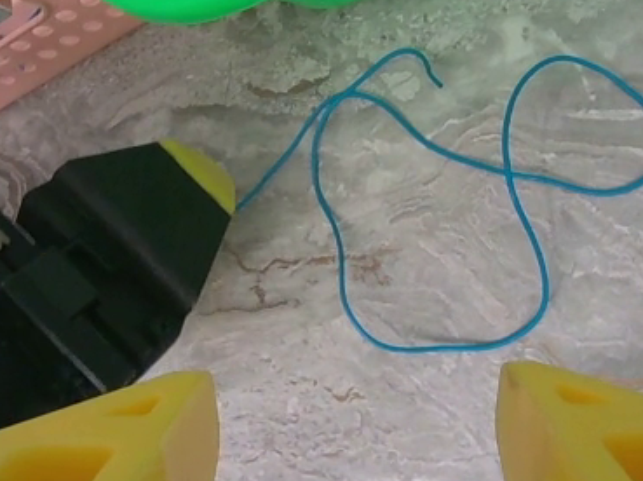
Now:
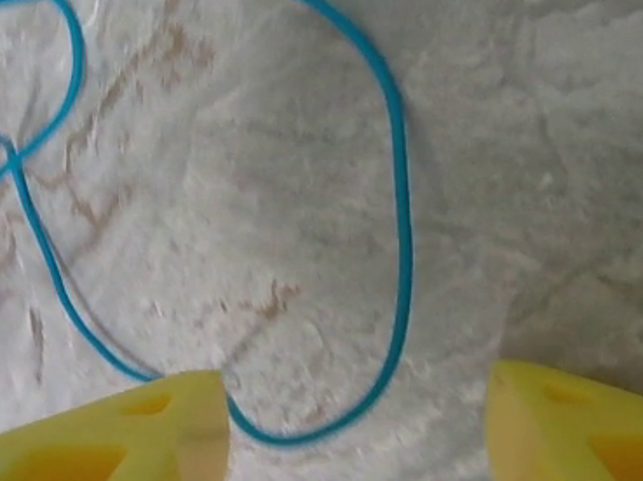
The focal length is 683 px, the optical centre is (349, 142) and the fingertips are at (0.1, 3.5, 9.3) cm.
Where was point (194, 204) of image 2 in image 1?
[332, 333]
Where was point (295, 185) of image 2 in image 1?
[392, 356]
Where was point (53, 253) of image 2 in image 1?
[216, 298]
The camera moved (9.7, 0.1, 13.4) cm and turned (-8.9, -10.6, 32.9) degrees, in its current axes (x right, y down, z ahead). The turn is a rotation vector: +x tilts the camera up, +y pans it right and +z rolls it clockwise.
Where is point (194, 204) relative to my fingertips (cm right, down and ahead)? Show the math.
Same point in image 1: (332, 333)
Lens distortion: small
Without the rotation = (332, 333) rotated by (8.9, 10.6, -32.9) degrees = (529, 175)
Parallax in x = 529 - 194 = 335 px
Pixels from centre = 529 - 349 = 180 px
Depth = (focal length * move right - pixels from centre * move ahead) / parallax = (683 * 9.7 - 180 * 13.4) / 335 = (6625.1 - 2412) / 335 = 4213.1 / 335 = 12.6 cm
Right of the camera = (x - centre x) * depth / focal length = (194 - 349) * 12.6 / 683 = -2.9 cm
Down from the camera = (y - centre y) * depth / focal length = (204 - 142) * 12.6 / 683 = 1.1 cm
From the fingertips = (right, down, depth) - fingertips = (-2.9, 1.1, 12.6) - (0.1, 3.5, 9.3) = (-3.0, -2.4, 3.3) cm
Would closing now pinch that exact spot? no
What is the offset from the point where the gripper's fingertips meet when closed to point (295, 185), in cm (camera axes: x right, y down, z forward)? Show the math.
Same point in image 1: (392, 356)
Lens distortion: small
Without the rotation = (392, 356) rotated by (8.9, 10.6, -32.9) degrees = (594, 163)
Parallax in x = 594 - 295 = 299 px
Pixels from centre = 594 - 349 = 245 px
Depth = (focal length * move right - pixels from centre * move ahead) / parallax = (683 * 9.7 - 245 * 13.4) / 299 = (6625.1 - 3283) / 299 = 3342.1 / 299 = 11.2 cm
Right of the camera = (x - centre x) * depth / focal length = (295 - 349) * 11.2 / 683 = -0.9 cm
Down from the camera = (y - centre y) * depth / focal length = (185 - 142) * 11.2 / 683 = 0.7 cm
From the fingertips = (right, down, depth) - fingertips = (-0.9, 0.7, 11.2) - (0.1, 3.5, 9.3) = (-1.0, -2.8, 1.9) cm
Would closing now pinch that exact spot? no
